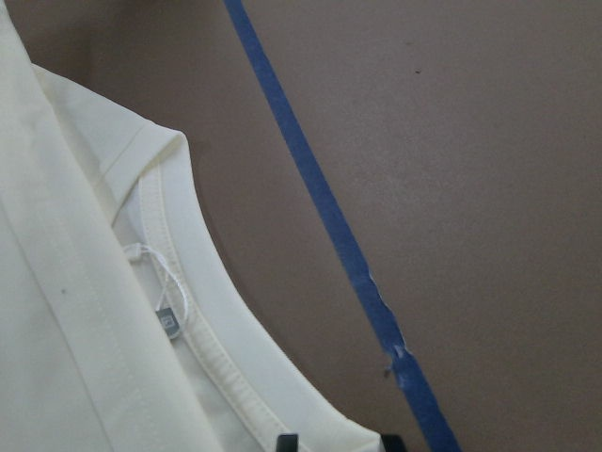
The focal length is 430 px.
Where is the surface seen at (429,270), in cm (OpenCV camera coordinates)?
(5.4, 1.9, 18.4)

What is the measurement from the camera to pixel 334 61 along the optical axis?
242 millimetres

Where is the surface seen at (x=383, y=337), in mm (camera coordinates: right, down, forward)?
(33, 45, 175)

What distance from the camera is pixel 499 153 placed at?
20.3cm

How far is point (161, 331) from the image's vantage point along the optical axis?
0.180 m

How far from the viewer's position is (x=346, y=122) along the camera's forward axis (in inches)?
8.78

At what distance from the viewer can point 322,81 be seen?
0.237 meters

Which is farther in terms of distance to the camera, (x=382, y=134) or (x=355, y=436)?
(x=382, y=134)

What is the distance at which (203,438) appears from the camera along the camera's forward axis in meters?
0.160

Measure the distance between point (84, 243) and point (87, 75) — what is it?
127 mm

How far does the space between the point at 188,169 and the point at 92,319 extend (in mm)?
84

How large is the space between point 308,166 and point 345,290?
6.6 cm

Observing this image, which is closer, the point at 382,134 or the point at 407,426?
the point at 407,426

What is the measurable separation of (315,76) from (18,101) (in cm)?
16.4

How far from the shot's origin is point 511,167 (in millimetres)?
199

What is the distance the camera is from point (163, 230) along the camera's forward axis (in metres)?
0.209

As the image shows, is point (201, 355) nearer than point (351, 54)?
Yes

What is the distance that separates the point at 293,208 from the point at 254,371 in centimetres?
7.5

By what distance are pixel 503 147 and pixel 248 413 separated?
163 mm

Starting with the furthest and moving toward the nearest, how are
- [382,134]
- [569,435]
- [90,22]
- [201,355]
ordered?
[90,22] > [382,134] > [201,355] > [569,435]

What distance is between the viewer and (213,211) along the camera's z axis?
21.2 centimetres

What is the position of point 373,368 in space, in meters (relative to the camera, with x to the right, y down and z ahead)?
(0.028, 0.056, 0.170)

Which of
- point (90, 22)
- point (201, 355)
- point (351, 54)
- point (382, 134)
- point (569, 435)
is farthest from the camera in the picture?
point (90, 22)
